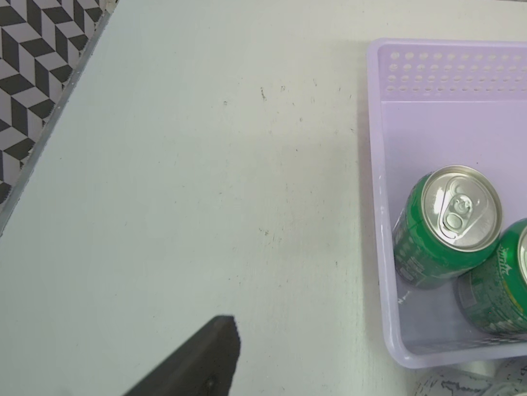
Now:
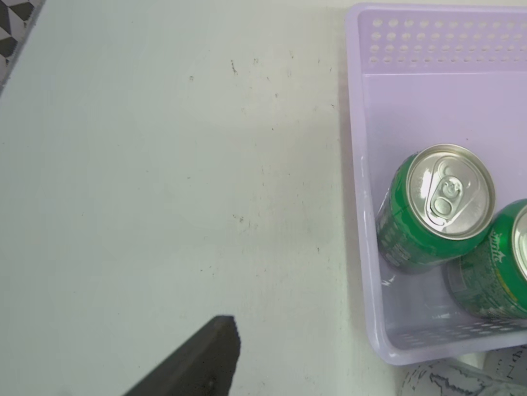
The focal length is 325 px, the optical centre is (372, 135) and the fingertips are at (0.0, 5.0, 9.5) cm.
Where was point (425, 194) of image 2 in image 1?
[438, 210]
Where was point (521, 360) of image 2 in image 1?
out of view
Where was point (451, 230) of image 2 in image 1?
[461, 243]
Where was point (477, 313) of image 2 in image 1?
[487, 328]
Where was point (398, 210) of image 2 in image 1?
[413, 224]
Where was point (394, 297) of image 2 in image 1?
[407, 313]
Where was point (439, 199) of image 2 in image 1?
[451, 214]
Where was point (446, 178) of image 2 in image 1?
[457, 196]
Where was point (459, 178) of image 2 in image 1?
[469, 196]
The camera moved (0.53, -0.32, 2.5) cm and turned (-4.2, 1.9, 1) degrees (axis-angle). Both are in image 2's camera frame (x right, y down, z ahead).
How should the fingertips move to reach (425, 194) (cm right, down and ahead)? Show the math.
In image 1: (438, 210)
Lens distortion: small, but non-square pixels can throw off triangulation
Depth by eye ≈ 18.7 cm
Right of the camera ≈ 3.0 cm
Down from the camera ≈ 3.2 cm
From the fingertips = (right, down, depth) - fingertips = (3.0, 3.2, 18.7) - (0.0, 5.0, 9.5) = (3.0, -1.8, 9.2) cm
Between the fingers? no
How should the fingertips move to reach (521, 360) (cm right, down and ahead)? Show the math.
In image 1: out of view, so can't triangulate
Depth by eye ≈ 21.5 cm
Right of the camera ≈ 9.8 cm
Down from the camera ≈ 13.9 cm
From the fingertips = (right, down, depth) - fingertips = (9.8, 13.9, 21.5) - (0.0, 5.0, 9.5) = (9.8, 8.9, 12.0) cm
Between the fingers? no
